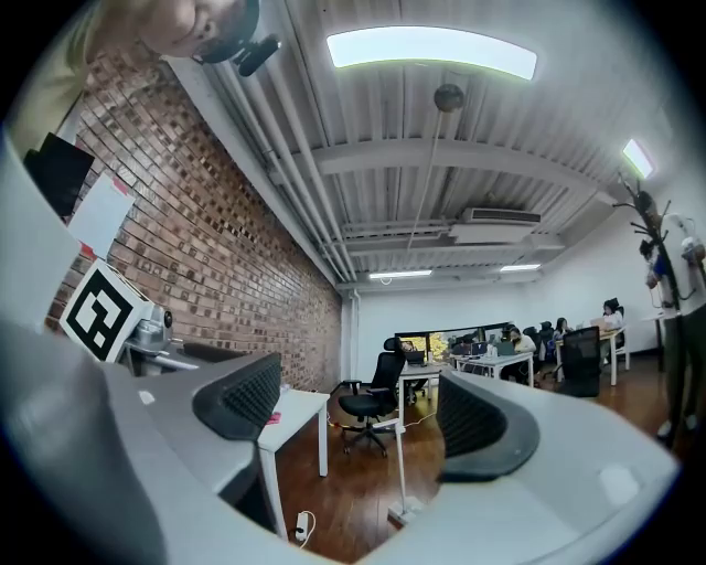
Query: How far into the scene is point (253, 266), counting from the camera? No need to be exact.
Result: about 1.2 m
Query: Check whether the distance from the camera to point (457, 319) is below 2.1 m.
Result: no
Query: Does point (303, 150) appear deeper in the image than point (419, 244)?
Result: no
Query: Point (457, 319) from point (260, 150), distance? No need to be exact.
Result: about 5.1 m
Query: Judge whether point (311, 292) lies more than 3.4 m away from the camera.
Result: no
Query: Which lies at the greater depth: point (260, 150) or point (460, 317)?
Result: point (460, 317)
